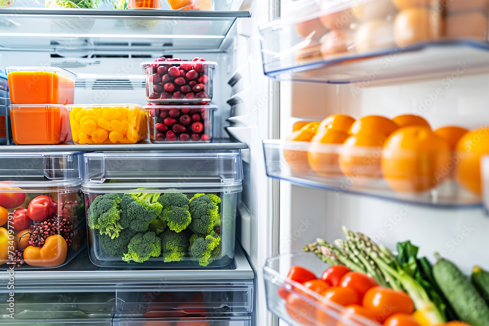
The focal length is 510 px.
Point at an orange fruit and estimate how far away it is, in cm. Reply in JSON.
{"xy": [414, 159], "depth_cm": 54.2}
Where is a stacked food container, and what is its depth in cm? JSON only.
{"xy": [39, 104], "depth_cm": 99.8}
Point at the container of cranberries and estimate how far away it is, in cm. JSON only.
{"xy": [179, 80], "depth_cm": 101.5}
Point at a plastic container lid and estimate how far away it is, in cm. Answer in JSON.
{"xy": [44, 69], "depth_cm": 99.2}
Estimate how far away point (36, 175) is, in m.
0.965
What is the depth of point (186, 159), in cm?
98.0
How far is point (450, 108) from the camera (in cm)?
64.5
